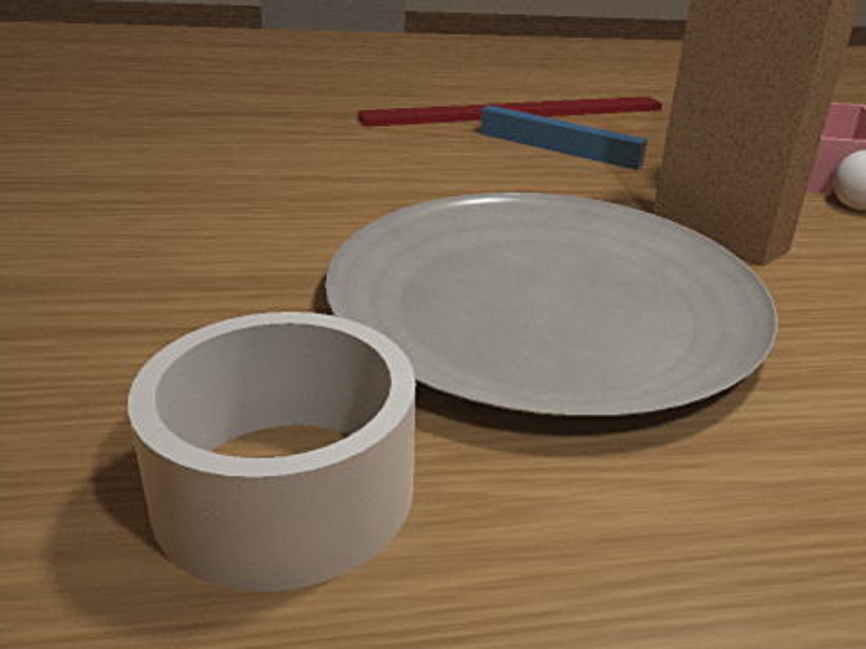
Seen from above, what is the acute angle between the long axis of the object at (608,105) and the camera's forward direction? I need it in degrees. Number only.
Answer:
72
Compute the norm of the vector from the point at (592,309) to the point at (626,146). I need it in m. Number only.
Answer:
0.219
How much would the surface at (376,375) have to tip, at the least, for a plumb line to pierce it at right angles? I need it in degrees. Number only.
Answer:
90
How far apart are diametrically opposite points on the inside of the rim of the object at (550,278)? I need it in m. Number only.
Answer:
0.218
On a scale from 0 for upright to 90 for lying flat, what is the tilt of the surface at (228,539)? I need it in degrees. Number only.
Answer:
0
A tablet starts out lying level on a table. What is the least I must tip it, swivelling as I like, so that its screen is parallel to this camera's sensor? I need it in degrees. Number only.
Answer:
58
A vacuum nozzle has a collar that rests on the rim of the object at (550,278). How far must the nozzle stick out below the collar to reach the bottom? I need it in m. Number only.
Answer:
0.015
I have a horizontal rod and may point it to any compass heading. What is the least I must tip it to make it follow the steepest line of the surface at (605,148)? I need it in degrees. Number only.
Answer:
90
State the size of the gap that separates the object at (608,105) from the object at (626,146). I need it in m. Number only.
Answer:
0.024
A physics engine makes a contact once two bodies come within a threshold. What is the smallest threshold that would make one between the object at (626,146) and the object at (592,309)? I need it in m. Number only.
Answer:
0.112
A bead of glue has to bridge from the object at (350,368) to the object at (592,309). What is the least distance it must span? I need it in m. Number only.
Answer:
0.018
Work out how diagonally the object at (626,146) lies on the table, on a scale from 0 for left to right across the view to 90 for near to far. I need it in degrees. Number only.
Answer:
30
